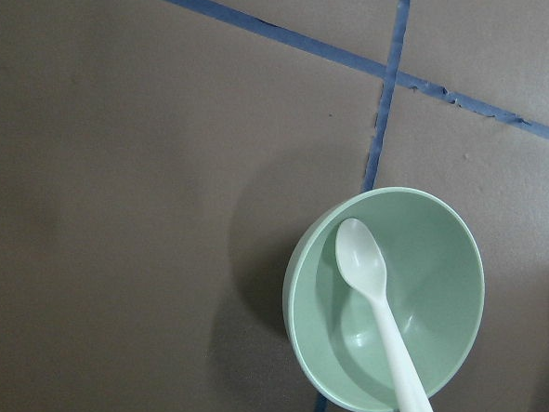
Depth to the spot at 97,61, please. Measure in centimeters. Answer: 25.1 centimeters or so.
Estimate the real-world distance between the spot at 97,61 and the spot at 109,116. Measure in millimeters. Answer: ~32 millimeters
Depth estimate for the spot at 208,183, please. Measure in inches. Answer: 10.8 inches.
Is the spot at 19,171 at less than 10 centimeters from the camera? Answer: no
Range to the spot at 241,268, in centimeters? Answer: Roughly 28.1 centimeters.
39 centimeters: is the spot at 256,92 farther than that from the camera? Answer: no
